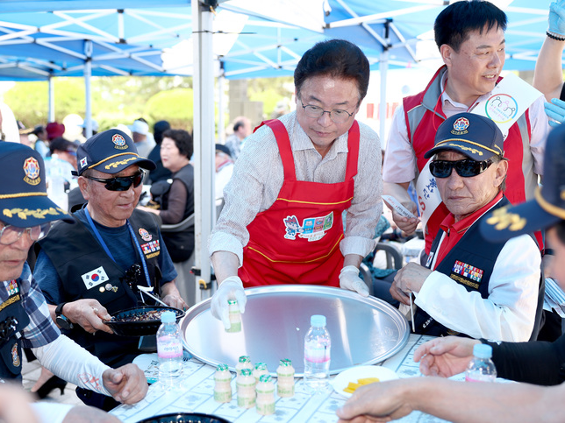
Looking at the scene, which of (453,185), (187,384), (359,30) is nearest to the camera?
(187,384)

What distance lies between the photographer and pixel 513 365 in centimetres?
170

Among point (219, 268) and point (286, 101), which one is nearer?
point (219, 268)

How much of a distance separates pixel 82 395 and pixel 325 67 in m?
1.71

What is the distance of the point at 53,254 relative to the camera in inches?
94.2

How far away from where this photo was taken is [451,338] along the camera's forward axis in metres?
1.73

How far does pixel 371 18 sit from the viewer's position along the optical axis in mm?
6232

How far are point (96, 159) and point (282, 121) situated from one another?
0.91 metres

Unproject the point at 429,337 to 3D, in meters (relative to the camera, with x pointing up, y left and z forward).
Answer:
(-0.50, -0.58, 2.16)

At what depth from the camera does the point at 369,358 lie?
186 cm

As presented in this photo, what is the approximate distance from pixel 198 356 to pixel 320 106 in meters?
1.11

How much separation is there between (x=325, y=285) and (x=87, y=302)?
1028 millimetres

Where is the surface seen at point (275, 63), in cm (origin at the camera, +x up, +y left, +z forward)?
(277, 14, 1007)

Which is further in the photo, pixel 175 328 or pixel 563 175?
pixel 175 328

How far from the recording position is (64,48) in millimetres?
8729

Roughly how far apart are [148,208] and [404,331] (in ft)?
12.4

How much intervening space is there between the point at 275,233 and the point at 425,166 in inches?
33.7

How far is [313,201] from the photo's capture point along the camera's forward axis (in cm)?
244

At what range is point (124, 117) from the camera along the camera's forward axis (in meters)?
24.2

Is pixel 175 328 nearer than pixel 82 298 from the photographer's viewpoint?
Yes

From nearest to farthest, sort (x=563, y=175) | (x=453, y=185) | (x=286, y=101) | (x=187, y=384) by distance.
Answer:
(x=563, y=175) < (x=187, y=384) < (x=453, y=185) < (x=286, y=101)

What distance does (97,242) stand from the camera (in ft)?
8.12

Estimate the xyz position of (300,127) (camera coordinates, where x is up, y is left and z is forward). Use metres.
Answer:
(0.39, -0.08, 2.48)
